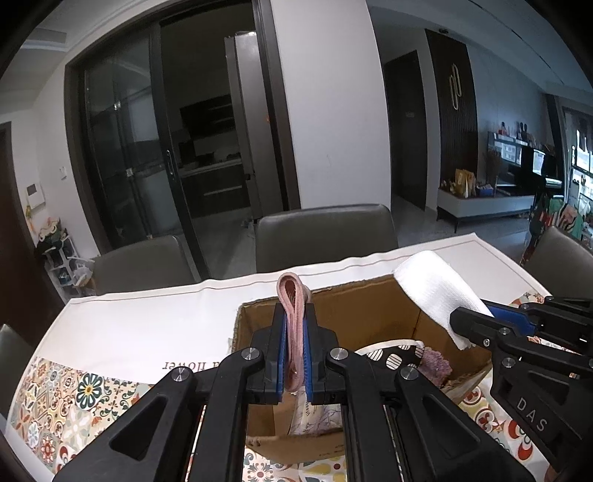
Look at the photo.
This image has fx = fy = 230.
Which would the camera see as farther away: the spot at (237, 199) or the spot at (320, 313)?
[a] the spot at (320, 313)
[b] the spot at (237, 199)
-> b
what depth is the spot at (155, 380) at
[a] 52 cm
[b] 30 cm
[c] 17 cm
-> b
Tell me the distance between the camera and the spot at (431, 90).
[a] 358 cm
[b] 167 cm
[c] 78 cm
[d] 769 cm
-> b
